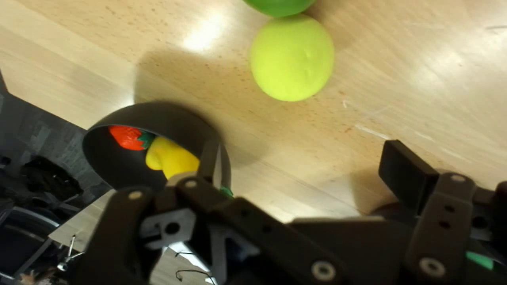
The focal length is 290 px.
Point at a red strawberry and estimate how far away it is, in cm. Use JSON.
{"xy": [128, 138], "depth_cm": 31.8}
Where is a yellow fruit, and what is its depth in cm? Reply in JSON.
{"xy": [292, 59], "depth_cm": 19.4}
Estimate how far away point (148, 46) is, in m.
0.271
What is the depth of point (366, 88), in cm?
23.6
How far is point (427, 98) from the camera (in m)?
0.226
